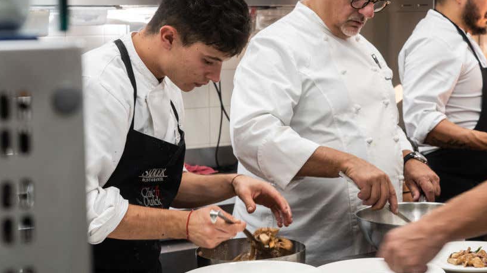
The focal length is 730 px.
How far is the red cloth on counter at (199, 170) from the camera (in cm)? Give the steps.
Edge pixels: (185, 168), (217, 171)
Physical span: about 16.5 cm
Apparent span = sqrt((217 - 185)^2 + (171 - 168)^2) = 32 px
Distance from the camera = focal length * physical span / apparent span = 730 * 16.5 / 32 = 376.4 cm
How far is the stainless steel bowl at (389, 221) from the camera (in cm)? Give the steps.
Edge pixels: (372, 246), (438, 202)
Physical span: about 24.6 cm
Apparent span = sqrt((438 - 372)^2 + (246 - 202)^2) = 79 px
Distance from the camera = focal length * physical span / apparent span = 730 * 24.6 / 79 = 227.3 cm
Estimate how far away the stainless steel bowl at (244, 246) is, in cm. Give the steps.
Edge pixels: (195, 253), (305, 249)
Physical span: about 29.1 cm
Apparent span = sqrt((305 - 195)^2 + (253 - 249)^2) = 110 px
Distance from the camera = focal length * physical span / apparent span = 730 * 29.1 / 110 = 193.1 cm
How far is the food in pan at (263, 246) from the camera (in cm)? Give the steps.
Edge pixels: (238, 255), (292, 252)
Physical span: about 14.0 cm
Apparent span = sqrt((292 - 238)^2 + (255 - 252)^2) = 54 px
Distance from the camera = focal length * physical span / apparent span = 730 * 14.0 / 54 = 189.3 cm
